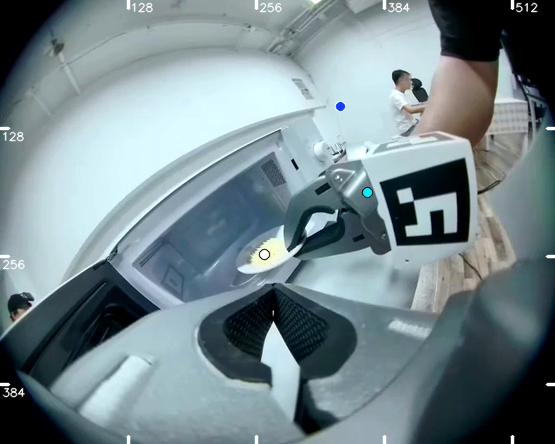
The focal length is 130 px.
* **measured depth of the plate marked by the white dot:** 21.9 centimetres.
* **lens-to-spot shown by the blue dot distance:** 228.0 centimetres.
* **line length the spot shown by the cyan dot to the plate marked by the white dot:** 18.1 centimetres.
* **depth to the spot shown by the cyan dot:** 7.6 centimetres.
